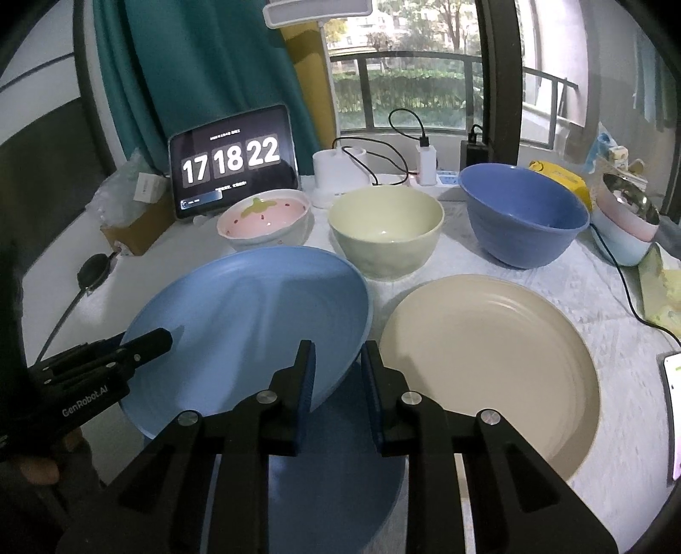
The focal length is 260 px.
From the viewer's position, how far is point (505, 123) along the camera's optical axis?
0.394 metres

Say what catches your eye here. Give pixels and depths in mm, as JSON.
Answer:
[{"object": "pink strawberry bowl", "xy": [264, 219], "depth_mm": 363}, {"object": "pale green bowl", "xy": [385, 230], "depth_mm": 320}, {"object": "dark blue bowl", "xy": [524, 213], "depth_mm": 289}, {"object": "beige plate", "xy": [490, 362], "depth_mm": 184}, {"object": "tablet clock", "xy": [232, 162], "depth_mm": 416}, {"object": "light blue plate", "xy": [251, 324], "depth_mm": 201}]

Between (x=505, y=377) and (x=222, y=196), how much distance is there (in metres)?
0.489

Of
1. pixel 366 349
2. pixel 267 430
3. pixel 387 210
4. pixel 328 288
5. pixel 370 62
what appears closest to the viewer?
pixel 267 430

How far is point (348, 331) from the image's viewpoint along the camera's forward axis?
0.167 meters

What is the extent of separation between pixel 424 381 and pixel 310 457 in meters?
0.103

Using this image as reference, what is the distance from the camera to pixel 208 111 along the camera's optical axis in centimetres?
40.2

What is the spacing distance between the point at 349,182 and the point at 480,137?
1.218 ft

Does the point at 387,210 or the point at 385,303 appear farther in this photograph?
the point at 387,210

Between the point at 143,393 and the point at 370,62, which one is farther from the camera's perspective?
the point at 370,62

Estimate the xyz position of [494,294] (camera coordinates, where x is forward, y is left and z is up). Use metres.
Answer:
(0.221, -0.154, -0.015)

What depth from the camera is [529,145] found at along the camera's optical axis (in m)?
1.421

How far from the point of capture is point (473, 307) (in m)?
0.228

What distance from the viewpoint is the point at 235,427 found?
0.200 feet

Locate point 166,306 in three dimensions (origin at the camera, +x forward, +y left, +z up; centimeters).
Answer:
(19.3, 14.9, -2.5)

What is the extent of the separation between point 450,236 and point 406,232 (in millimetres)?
63

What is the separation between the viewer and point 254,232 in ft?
1.170

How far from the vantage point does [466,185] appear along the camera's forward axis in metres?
0.269
